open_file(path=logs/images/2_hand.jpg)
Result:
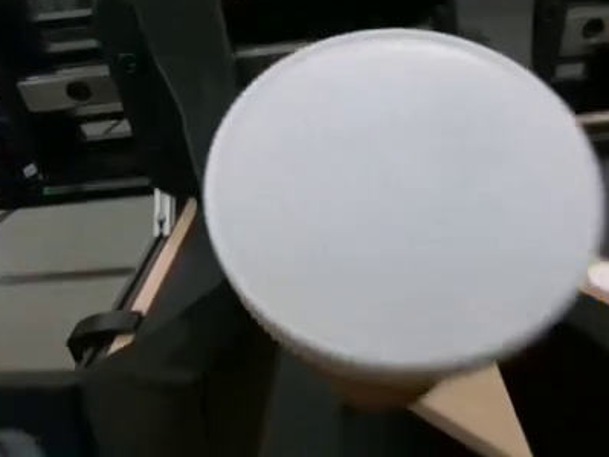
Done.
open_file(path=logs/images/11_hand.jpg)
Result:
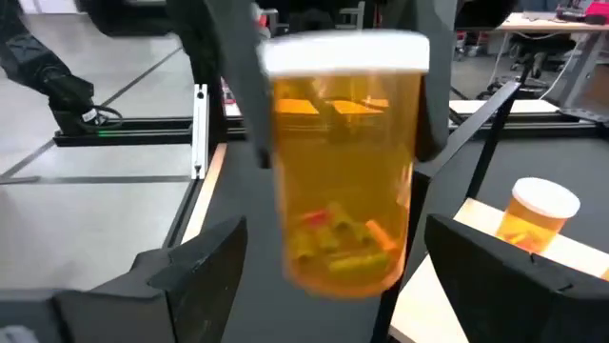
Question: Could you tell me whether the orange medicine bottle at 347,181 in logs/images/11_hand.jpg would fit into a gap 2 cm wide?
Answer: no

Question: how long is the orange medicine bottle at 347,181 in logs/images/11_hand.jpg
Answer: 7.5 cm

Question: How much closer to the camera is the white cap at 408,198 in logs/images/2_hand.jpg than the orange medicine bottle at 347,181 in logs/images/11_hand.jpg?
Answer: 2.5 cm

